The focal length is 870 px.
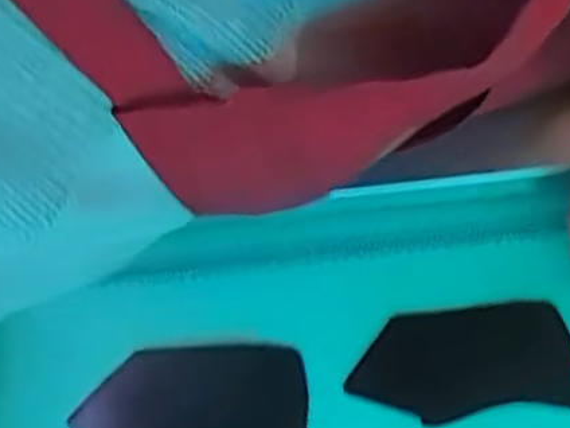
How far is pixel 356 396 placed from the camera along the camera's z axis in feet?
1.619

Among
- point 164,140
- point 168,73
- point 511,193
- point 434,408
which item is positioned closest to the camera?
point 168,73

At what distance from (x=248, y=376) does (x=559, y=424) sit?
0.590 ft

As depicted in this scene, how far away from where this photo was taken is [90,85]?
0.820ft

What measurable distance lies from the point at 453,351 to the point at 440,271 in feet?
0.173

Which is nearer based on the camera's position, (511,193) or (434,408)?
(434,408)

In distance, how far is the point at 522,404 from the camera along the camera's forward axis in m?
0.477

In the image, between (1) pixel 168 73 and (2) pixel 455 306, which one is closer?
(1) pixel 168 73

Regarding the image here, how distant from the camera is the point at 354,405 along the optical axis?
19.36 inches

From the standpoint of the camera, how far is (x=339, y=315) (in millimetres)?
523

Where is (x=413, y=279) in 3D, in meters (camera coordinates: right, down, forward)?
(0.079, 0.040, 0.530)

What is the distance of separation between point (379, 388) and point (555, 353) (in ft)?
0.345

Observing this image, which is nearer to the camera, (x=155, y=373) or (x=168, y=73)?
(x=168, y=73)

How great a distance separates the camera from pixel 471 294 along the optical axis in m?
0.521

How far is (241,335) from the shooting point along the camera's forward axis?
0.522 metres

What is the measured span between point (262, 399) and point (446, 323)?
0.118 meters

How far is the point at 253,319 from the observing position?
0.526 metres

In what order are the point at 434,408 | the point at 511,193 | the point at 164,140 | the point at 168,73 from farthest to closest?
the point at 511,193 > the point at 434,408 > the point at 164,140 > the point at 168,73

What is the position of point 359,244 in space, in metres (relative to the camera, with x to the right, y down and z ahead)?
(0.047, 0.019, 0.542)

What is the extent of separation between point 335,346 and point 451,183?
12.8cm

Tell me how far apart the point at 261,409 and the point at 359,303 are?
3.43 inches

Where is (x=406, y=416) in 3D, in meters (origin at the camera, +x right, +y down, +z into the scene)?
(0.069, 0.114, 0.483)

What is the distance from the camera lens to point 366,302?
20.73 inches
